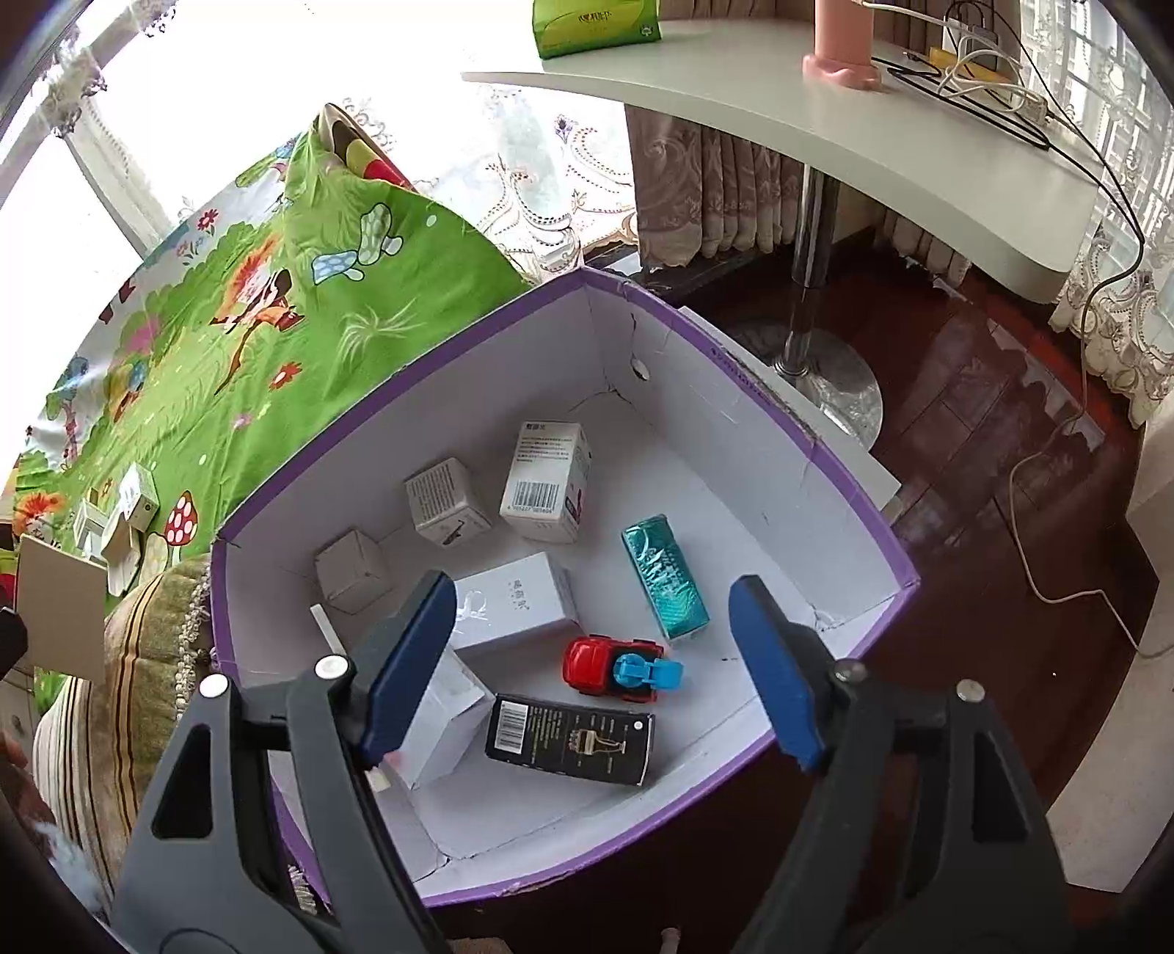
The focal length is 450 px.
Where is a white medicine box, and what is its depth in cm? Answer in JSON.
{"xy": [446, 511], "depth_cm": 26.9}
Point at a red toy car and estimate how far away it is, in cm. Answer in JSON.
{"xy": [588, 660], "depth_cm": 22.0}
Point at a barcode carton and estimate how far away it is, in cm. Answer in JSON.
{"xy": [552, 455], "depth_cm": 27.5}
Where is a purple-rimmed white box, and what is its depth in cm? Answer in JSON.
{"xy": [690, 439], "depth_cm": 27.7}
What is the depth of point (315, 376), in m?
0.267
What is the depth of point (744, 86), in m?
0.195
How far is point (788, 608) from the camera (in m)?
0.239
